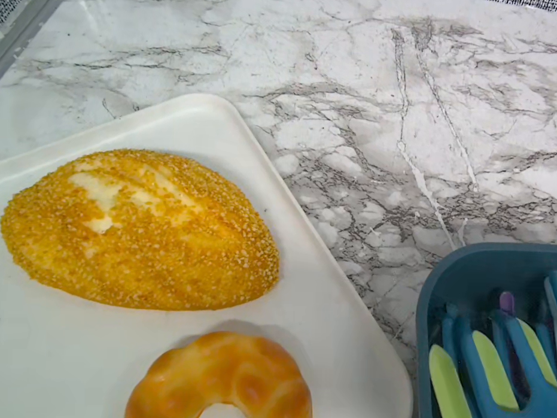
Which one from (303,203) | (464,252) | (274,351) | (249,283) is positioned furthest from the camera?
(303,203)

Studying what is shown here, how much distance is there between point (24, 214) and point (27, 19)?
0.921 feet

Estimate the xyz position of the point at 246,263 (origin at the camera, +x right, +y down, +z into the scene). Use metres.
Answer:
(-0.016, 0.033, 0.264)

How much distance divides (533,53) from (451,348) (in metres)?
0.340

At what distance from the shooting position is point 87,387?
0.886 ft

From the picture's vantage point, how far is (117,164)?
277 millimetres

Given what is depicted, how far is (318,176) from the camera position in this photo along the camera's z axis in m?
0.334

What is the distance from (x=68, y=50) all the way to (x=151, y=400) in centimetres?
32.2

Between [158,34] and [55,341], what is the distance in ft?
0.912

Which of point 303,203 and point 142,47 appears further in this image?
point 142,47

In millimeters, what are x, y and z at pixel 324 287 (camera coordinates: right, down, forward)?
(35, 52, 281)

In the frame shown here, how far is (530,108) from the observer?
35.1cm

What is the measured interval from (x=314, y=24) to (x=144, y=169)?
0.257 metres

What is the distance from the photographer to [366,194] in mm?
320

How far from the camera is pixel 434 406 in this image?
20.6 centimetres

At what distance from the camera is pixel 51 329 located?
0.955 ft

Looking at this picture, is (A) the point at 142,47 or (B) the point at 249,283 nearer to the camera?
(B) the point at 249,283

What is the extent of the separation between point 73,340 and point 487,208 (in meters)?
0.301

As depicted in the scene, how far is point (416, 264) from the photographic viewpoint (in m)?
0.285

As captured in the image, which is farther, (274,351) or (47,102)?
(47,102)

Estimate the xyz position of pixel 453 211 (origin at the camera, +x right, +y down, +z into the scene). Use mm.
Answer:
(143, 2, 304)

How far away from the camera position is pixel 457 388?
202 millimetres

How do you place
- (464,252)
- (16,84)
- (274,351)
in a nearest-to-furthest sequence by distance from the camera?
(464,252) < (274,351) < (16,84)
